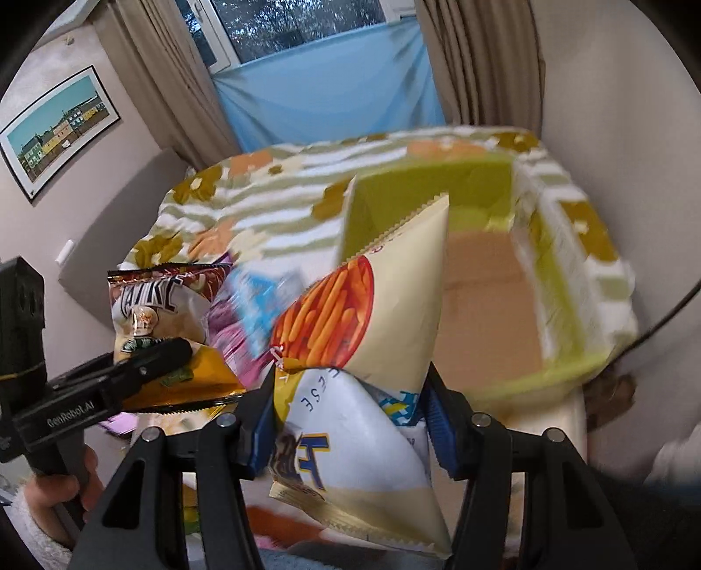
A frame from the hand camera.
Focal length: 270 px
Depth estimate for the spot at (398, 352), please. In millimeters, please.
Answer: 85 millimeters
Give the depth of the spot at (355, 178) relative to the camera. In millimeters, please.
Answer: 364 millimeters
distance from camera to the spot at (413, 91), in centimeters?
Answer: 111.7 centimeters
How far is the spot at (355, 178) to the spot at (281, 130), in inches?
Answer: 55.6 inches
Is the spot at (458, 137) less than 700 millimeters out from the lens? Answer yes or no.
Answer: no
